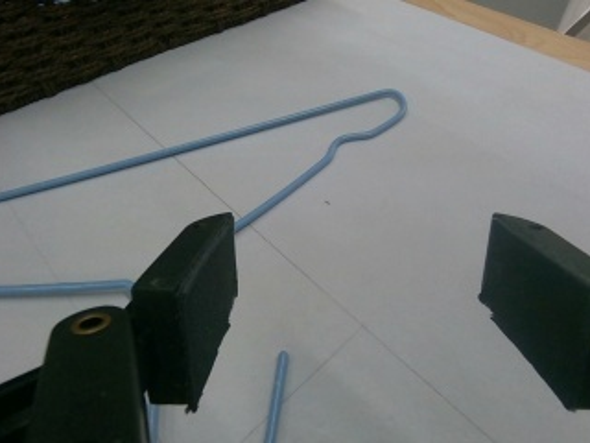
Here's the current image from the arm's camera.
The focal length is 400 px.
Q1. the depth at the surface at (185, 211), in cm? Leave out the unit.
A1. 23.6

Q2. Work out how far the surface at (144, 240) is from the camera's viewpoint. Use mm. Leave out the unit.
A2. 224

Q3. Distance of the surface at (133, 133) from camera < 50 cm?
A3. yes

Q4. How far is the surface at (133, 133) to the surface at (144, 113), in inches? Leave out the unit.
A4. 0.9

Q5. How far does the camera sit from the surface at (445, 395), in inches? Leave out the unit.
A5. 6.4

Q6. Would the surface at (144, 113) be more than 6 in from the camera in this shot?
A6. yes

